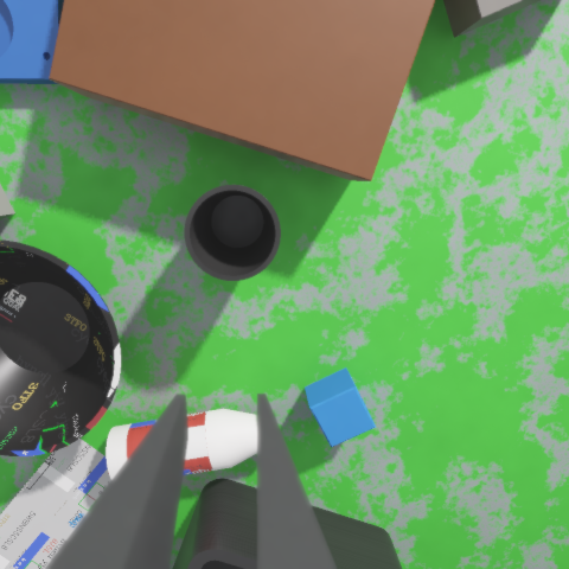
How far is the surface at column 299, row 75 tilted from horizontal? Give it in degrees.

0

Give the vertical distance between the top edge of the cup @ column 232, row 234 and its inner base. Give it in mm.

74

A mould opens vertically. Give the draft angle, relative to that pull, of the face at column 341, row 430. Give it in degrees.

90

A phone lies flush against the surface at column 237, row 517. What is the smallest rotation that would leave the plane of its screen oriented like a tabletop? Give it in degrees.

90

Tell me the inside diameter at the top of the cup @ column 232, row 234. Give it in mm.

48

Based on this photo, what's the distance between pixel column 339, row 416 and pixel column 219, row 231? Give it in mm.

159

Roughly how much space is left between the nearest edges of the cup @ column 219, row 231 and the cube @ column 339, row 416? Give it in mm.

114

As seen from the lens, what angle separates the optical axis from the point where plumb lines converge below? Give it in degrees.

13

